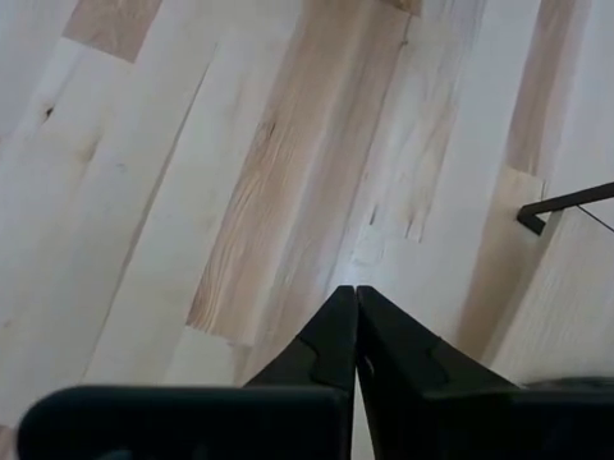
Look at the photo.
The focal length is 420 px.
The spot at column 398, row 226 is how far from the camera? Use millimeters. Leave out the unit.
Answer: 285
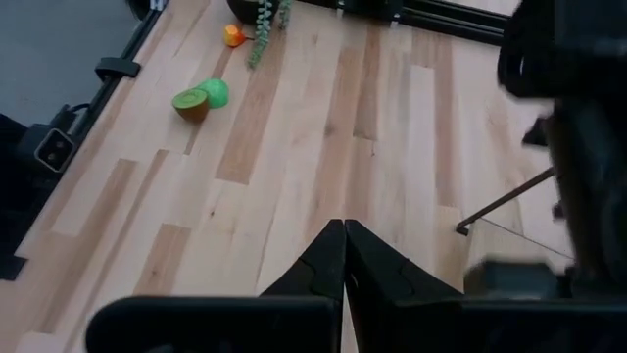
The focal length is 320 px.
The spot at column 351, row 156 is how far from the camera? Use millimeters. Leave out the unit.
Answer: 473
